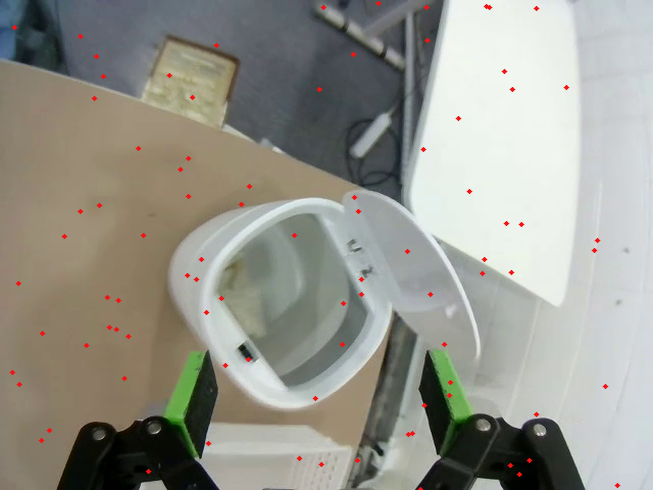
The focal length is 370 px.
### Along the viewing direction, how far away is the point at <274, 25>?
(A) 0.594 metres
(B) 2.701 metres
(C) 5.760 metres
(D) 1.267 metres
(D)

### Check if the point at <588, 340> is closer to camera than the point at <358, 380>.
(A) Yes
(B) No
(B)

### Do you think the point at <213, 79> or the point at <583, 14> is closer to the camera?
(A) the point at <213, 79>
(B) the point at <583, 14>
(A)

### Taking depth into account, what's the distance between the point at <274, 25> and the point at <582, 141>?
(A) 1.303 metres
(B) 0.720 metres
(A)

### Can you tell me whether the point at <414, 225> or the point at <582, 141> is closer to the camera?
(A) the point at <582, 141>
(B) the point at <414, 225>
(B)

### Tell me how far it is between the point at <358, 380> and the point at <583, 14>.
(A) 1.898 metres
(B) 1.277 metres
(A)

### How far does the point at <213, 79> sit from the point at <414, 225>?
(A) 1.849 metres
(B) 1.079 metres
(B)

